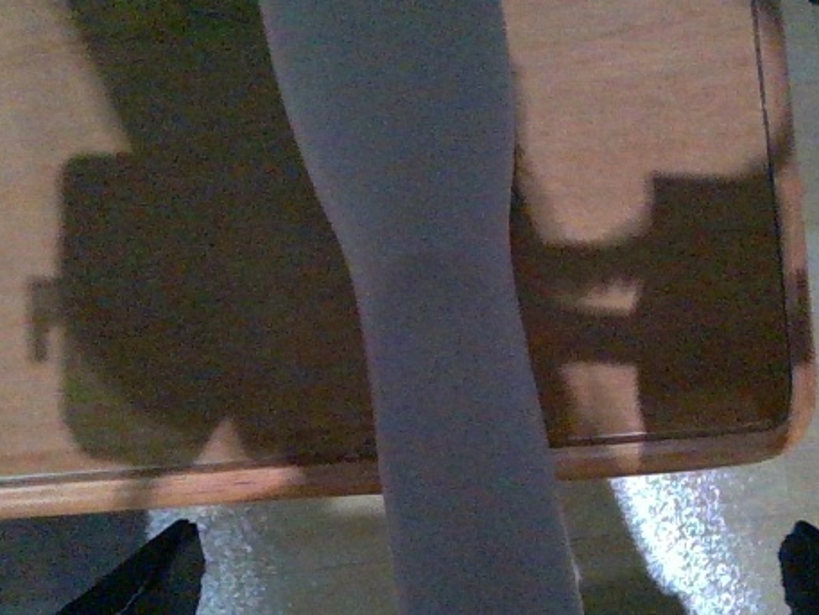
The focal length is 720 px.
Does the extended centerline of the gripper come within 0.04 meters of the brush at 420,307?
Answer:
yep
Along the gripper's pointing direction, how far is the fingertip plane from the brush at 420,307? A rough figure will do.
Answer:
roughly 3 centimeters
